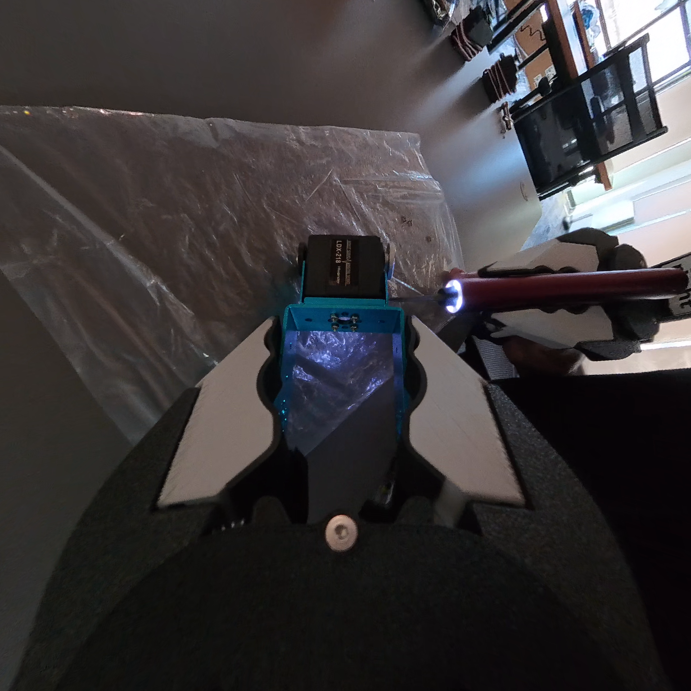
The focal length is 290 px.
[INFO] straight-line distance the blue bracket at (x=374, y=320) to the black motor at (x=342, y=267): 3.2 cm.
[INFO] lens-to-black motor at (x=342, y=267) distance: 14.8 cm.
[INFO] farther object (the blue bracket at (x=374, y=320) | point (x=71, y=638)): The blue bracket at (x=374, y=320).
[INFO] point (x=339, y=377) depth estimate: 17.8 cm.
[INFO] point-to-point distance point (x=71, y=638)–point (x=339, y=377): 14.2 cm.
